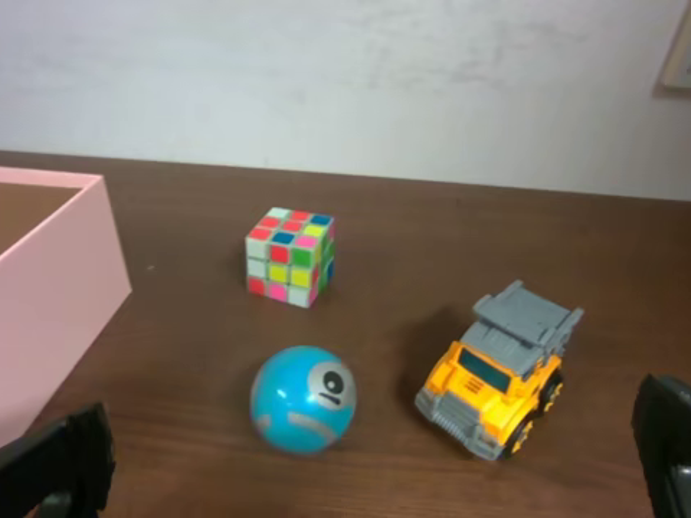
Operator: If rows were numbered upward starting from the bottom edge, which of the yellow toy truck or the colour cube at (x=291, y=238) would be in a lower-numbered row?
Robot: The yellow toy truck.
Operator: Turn this photo 90° to the right: does the yellow toy truck end up below or above the colour cube at (x=291, y=238)?
Robot: Below.
Operator: From the camera's view, which side of the yellow toy truck should I push, left or right, to slide it away from the colour cube at (x=291, y=238)?
Robot: Left.
